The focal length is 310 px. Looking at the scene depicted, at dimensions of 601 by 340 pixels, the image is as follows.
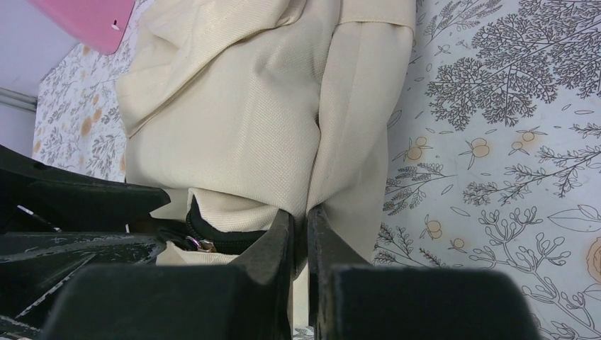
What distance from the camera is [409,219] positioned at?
24.2 centimetres

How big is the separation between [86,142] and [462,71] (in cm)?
62.0

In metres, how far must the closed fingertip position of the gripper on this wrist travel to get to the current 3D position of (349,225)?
0.03

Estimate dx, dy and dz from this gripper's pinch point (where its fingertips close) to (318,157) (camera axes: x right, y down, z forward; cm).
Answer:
(0.8, -2.6, -0.6)

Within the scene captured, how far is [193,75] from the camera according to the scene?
199 mm

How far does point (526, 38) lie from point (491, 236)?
0.486 feet

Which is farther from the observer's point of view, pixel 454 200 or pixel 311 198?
pixel 454 200

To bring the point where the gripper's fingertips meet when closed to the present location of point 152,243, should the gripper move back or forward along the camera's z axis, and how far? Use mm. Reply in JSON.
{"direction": "forward", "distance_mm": 33}

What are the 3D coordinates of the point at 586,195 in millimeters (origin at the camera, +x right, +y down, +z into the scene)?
(177, 14, 190)

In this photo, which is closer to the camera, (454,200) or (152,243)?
(152,243)

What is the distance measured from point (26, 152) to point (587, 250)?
105.8 centimetres

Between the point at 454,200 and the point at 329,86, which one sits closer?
the point at 329,86

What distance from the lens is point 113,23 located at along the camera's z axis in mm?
553

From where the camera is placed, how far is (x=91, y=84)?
604mm

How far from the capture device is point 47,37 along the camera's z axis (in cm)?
65.7

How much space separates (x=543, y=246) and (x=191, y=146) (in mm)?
230

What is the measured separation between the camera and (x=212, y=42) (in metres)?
0.18

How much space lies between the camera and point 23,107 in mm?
794

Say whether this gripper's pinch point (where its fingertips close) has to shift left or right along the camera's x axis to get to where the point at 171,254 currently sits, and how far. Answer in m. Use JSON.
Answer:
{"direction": "left", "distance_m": 0.081}

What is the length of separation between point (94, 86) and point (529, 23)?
68.7 cm

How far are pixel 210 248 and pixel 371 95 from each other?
118 mm

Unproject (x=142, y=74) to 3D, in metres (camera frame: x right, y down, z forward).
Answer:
(-0.133, -0.082, 0.250)

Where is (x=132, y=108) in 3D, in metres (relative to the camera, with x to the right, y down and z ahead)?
(-0.140, -0.054, 0.249)

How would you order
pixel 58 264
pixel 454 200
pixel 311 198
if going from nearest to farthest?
pixel 311 198
pixel 58 264
pixel 454 200

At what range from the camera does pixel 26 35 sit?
642 millimetres

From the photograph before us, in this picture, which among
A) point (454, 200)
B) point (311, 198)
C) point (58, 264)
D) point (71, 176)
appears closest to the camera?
point (311, 198)

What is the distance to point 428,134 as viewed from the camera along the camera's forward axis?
247 millimetres
